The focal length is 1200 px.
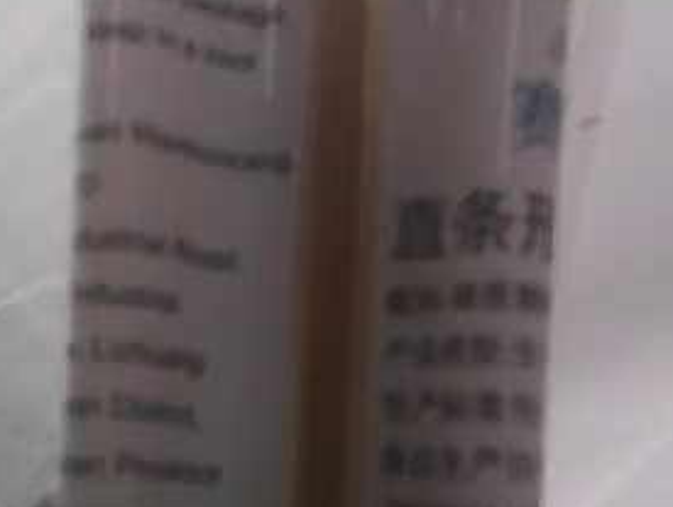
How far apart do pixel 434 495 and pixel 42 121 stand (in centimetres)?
67.6

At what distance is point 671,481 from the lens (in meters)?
0.518

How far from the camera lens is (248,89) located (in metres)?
0.085

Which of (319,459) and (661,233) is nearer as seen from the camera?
(319,459)

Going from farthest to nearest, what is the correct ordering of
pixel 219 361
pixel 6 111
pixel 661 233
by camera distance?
pixel 6 111 → pixel 661 233 → pixel 219 361

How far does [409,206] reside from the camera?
3.36 inches

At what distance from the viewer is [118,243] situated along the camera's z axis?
79 mm

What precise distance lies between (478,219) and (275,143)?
15mm

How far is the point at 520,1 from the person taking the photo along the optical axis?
86mm

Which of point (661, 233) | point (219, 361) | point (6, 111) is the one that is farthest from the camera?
point (6, 111)

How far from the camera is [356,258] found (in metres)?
0.086

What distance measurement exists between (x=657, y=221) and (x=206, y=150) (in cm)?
48.0

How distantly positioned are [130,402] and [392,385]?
18 mm

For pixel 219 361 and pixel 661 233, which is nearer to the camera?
pixel 219 361

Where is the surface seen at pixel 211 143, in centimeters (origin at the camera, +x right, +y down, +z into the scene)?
(-0.9, -0.8, 8.3)

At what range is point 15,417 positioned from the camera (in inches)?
28.21

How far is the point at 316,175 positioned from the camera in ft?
0.288

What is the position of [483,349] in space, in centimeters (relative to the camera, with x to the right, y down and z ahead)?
(1.0, 0.7, 8.3)

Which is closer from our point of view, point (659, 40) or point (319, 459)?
point (319, 459)

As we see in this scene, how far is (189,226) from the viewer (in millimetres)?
82

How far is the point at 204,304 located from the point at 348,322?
0.011 m

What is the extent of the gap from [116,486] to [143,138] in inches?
0.91

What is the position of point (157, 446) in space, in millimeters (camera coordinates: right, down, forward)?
(-12, 13, 80)
